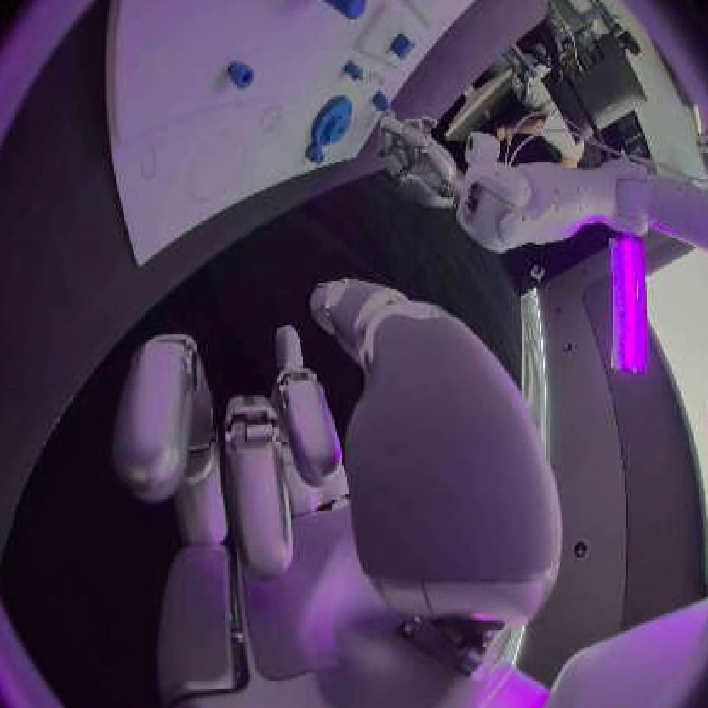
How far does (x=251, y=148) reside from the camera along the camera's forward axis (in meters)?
0.180

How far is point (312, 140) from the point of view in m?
0.242

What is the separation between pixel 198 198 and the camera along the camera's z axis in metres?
0.168

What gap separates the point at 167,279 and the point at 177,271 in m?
0.015

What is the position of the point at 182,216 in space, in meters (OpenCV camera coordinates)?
(-0.159, -0.106, 0.167)

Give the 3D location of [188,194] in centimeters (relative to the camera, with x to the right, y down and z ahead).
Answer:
(-14.5, -11.5, 15.4)

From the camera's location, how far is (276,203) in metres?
0.323

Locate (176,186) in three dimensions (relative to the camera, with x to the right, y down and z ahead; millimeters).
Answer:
(-143, -112, 135)

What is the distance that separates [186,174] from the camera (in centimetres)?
13.7

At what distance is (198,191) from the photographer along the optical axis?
0.162 meters

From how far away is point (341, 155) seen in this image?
1.123 ft

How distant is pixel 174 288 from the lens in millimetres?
235

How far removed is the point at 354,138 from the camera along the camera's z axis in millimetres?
323
